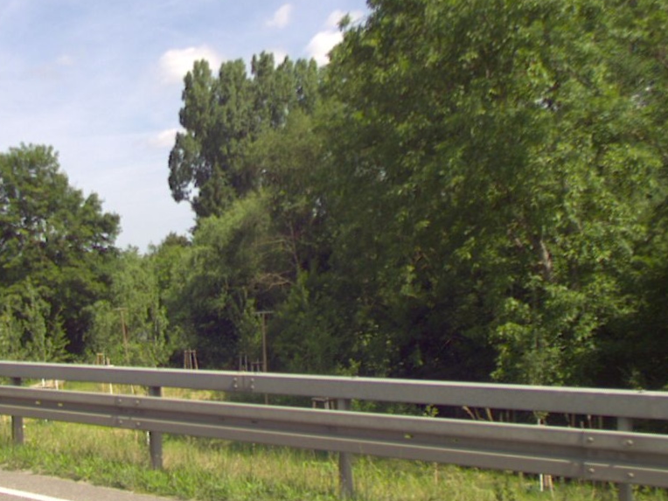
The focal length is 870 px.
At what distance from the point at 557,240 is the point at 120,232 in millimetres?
41753

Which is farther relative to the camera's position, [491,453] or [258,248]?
[258,248]

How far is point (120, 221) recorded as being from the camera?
214 feet

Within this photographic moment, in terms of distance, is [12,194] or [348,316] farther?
[12,194]

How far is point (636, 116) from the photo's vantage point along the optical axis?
2159cm

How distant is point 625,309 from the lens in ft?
106

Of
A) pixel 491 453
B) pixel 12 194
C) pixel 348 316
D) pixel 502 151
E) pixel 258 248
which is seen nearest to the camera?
pixel 502 151

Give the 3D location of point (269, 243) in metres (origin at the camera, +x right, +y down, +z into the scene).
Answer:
(-4.19, -0.46, 56.42)

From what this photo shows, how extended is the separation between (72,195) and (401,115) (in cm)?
4195

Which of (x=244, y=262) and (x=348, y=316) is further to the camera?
(x=244, y=262)

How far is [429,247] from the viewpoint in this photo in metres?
35.5

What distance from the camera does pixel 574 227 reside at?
1262 inches

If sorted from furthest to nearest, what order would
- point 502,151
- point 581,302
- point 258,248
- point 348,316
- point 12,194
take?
point 12,194 → point 258,248 → point 348,316 → point 581,302 → point 502,151

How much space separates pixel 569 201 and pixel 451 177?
5446 millimetres

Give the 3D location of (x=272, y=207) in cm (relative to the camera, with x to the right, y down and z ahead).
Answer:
(-380, -252, 5316)

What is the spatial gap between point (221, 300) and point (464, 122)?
35959 millimetres

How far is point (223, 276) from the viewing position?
5799 cm

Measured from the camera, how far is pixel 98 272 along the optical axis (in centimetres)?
6243

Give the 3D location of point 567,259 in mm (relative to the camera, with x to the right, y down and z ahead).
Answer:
(8400, 373, 35424)

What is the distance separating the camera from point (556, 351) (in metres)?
29.2

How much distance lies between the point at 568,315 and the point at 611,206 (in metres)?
3.99

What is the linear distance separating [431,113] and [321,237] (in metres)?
35.1

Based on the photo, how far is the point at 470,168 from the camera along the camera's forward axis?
23.8 meters
